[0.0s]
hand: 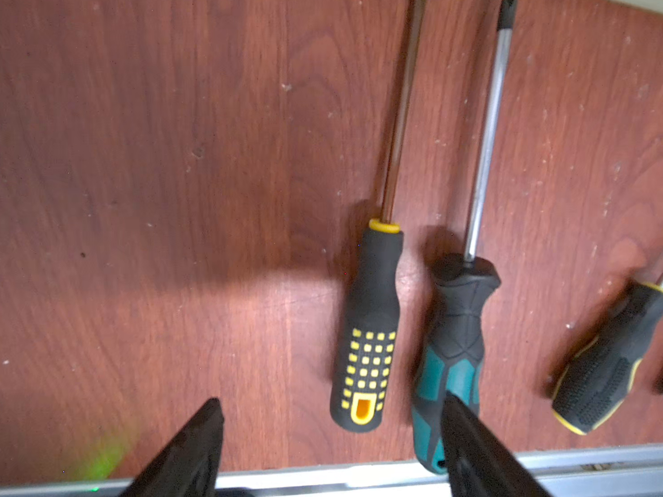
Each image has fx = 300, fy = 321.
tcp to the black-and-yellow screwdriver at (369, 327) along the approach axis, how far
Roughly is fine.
0.04 m
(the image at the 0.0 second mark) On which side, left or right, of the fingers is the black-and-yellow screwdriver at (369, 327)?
Right
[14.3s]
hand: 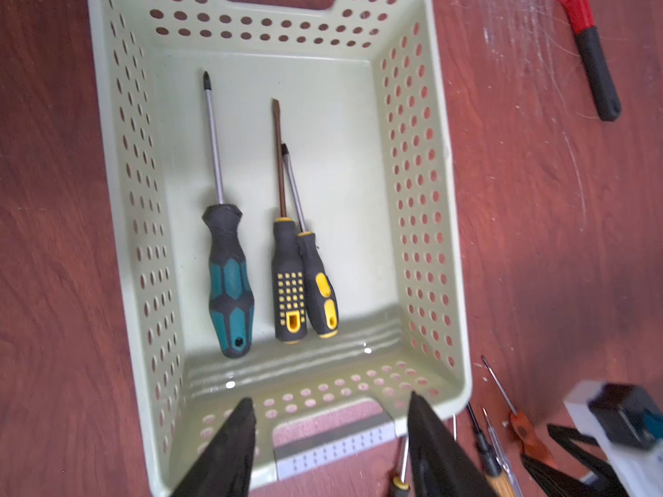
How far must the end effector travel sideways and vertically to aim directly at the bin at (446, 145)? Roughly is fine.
0.08 m right, 0.04 m up
